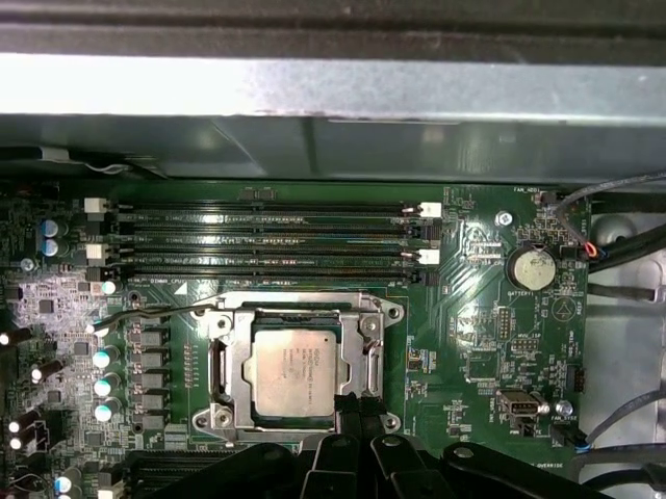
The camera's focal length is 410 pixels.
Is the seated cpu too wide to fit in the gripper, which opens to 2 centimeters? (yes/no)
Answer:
Yes
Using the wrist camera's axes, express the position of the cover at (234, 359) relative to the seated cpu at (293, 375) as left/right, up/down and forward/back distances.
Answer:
2.8 centimeters left, 0.8 centimeters up, 0.0 centimeters back
